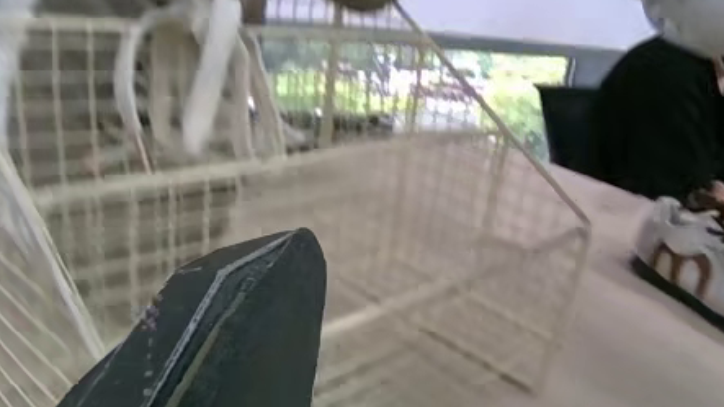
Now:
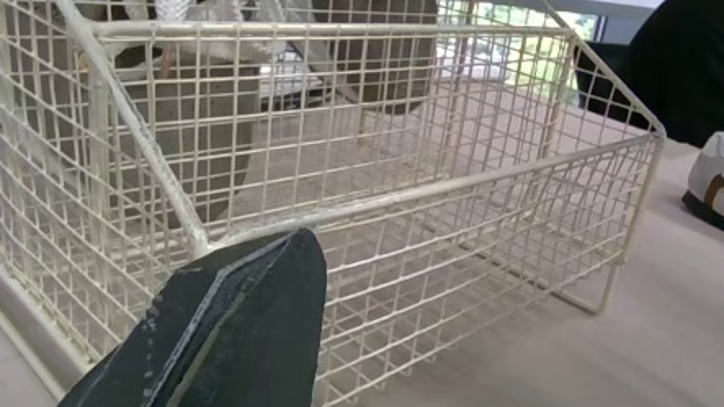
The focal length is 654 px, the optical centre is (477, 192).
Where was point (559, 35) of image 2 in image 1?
[496, 135]
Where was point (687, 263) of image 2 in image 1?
[627, 332]
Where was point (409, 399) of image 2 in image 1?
out of view
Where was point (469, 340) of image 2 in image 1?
out of view
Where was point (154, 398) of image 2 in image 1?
on the gripper
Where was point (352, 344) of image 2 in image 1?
out of view
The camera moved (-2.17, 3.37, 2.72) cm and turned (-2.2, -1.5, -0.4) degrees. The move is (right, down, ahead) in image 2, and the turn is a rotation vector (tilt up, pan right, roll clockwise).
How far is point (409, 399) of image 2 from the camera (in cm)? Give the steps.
Same point in image 1: out of view, so can't triangulate
Depth: about 25.8 cm
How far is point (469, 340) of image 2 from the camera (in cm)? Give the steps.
Same point in image 1: out of view, so can't triangulate
Depth: about 30.6 cm
